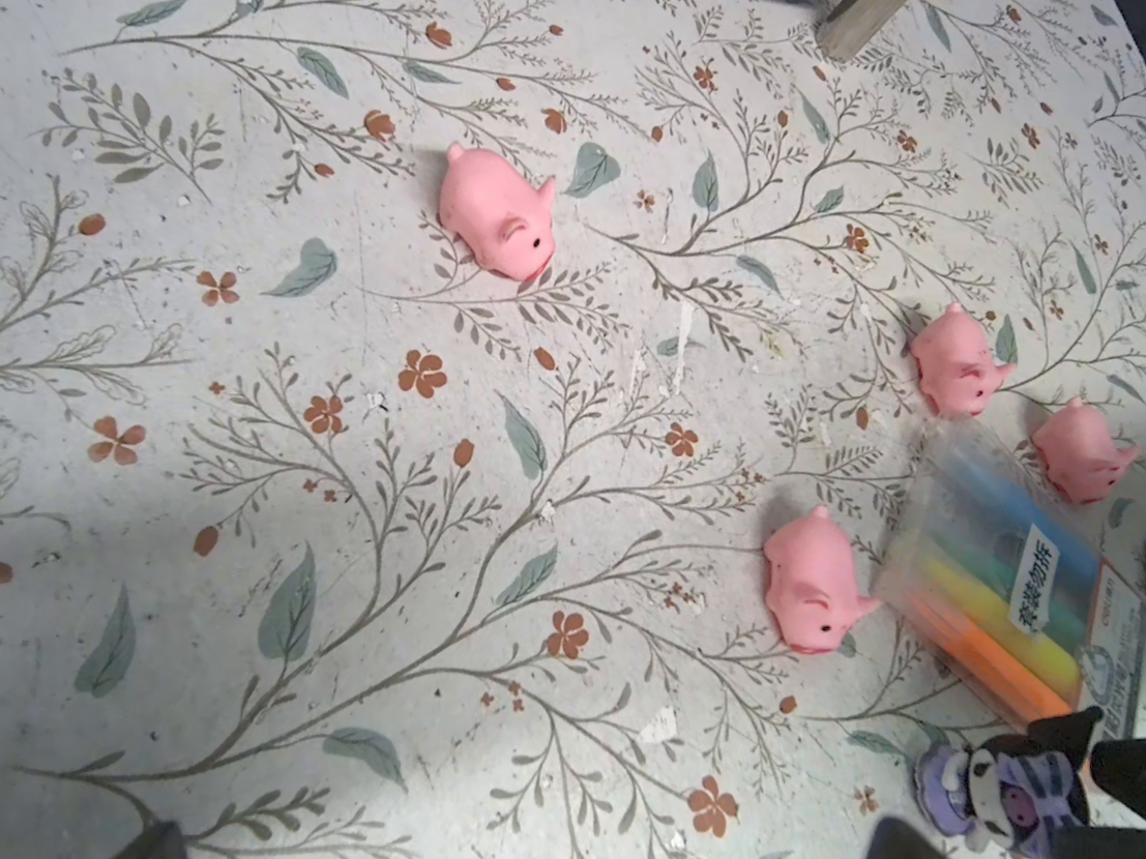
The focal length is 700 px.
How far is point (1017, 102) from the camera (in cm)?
45.5
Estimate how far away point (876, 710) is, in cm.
27.5
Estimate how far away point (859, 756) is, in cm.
26.5
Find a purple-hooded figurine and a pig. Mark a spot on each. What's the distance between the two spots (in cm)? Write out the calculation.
Purple-hooded figurine: at (997, 792), depth ~ 23.4 cm
Pig: at (494, 210), depth ~ 24.0 cm
Gap in the image plane ~ 25.0 cm
Depth gap = 24.0 - 23.4 = 0.6 cm
Total distance = sqrt(gap in the image plane**2 + depth gap**2) = sqrt(25.0**2 + 0.6**2) = 25.0 cm
